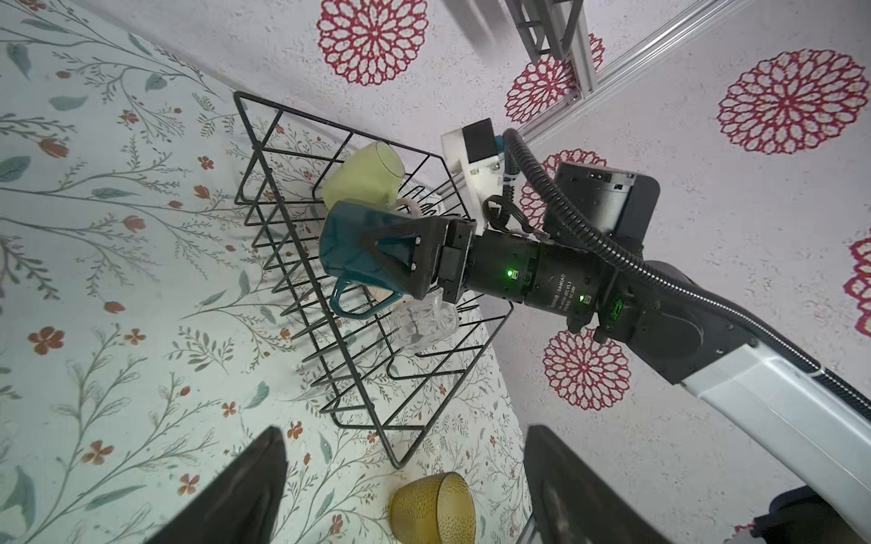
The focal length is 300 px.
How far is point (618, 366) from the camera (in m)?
0.645
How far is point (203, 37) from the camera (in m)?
0.403
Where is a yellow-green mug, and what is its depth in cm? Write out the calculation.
Position in the image: (363, 182)
Opposite edges: (329, 177), (404, 175)
Size in pixels = sqrt((404 - 329)^2 + (177 - 175)^2) = 75 px
Actual size ≈ 10.8 cm
Depth = focal length * actual size / size in pixels = 300 * 10.8 / 75 = 43.2 cm
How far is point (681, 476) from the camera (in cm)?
57.7
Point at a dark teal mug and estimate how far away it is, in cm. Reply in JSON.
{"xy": [348, 245], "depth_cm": 29.5}
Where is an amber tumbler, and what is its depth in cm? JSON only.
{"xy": [431, 509], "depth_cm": 30.9}
